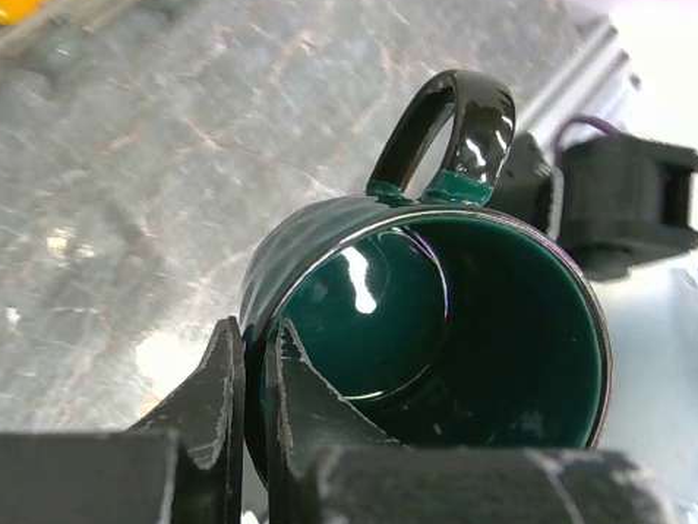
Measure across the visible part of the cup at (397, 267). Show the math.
Physical span: about 7.7 cm
Edges: (245, 278), (566, 255)
Span in pixels = sqrt((566 - 245)^2 + (278 - 255)^2) = 322 px
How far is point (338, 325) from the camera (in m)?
0.186
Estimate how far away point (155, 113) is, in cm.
33.3
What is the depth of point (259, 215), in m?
0.365
